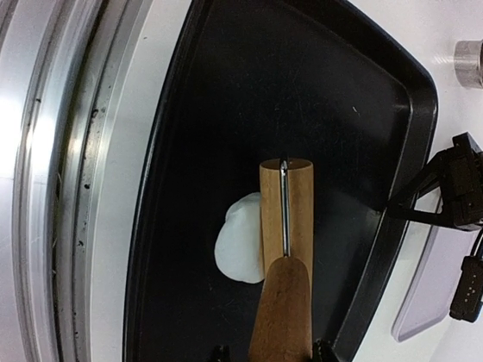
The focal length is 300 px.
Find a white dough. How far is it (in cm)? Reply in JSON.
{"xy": [238, 240], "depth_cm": 17.3}
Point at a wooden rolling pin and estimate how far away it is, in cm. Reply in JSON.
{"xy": [280, 348], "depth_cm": 8.5}
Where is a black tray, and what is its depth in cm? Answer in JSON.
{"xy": [302, 78], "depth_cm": 18.8}
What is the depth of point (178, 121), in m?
0.154
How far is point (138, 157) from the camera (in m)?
0.149
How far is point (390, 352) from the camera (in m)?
0.413
